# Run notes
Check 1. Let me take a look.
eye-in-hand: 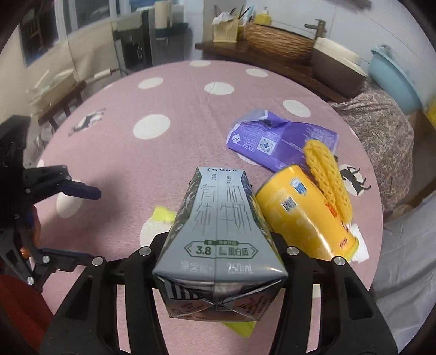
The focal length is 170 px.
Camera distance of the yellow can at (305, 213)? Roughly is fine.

About 132 mm.

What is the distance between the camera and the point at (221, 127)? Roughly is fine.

About 281 mm.

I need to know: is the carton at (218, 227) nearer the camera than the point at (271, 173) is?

Yes.

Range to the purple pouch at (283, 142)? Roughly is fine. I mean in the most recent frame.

About 219 mm.

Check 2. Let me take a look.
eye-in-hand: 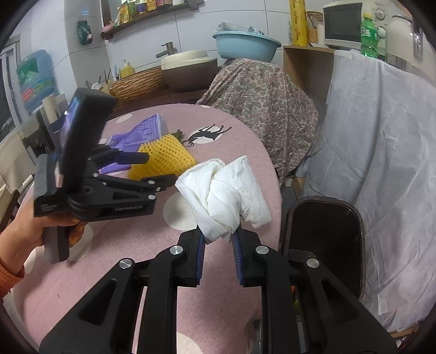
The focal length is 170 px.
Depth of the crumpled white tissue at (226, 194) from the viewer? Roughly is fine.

About 106 mm.

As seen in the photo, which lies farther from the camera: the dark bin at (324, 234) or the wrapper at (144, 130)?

The dark bin.

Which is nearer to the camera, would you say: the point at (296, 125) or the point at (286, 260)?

The point at (286, 260).

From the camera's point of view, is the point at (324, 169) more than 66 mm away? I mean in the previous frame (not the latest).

Yes.

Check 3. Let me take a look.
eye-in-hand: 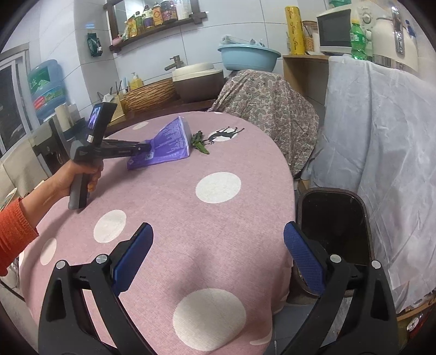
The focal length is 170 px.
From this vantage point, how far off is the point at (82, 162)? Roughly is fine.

About 224 mm.

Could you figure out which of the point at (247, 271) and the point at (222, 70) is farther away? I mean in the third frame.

The point at (222, 70).

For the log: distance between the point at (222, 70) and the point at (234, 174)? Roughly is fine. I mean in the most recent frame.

About 684 mm.

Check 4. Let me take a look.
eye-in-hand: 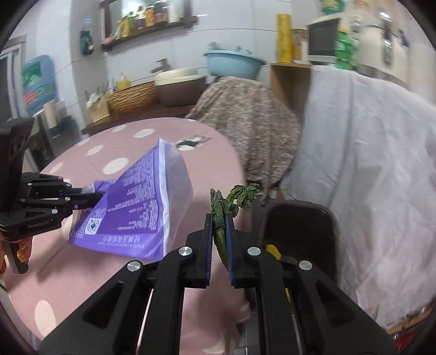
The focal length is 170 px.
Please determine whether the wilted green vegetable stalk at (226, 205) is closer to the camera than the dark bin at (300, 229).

Yes.

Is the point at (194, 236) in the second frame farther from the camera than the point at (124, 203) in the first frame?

No.

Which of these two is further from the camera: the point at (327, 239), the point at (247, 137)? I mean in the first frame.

The point at (247, 137).

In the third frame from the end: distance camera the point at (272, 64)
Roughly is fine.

About 594 mm.

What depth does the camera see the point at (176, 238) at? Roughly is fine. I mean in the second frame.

About 179 mm.

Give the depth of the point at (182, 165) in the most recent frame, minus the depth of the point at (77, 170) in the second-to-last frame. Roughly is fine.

-77 mm.

